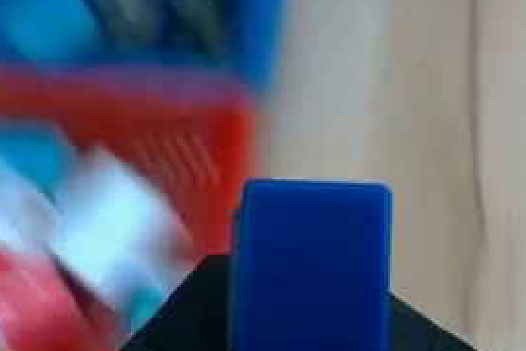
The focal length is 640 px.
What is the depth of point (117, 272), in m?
0.247
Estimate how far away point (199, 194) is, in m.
0.279
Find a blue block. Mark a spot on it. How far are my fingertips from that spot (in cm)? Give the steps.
Where the fingertips would meet: pixel (281, 288), depth ≈ 10.9 cm
Blue block: pixel (308, 330), depth ≈ 6.8 cm
Forward = object depth - fingertip depth = 6.8 - 10.9 = -4.1 cm
Right of the fingertips ≈ -0.1 cm
Down from the fingertips ≈ -0.2 cm
Distance = sqrt(forward^2 + right^2 + down^2) = sqrt((-4.1)^2 + (-0.1)^2 + (-0.2)^2) = 4.1 cm
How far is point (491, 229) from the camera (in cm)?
28.3
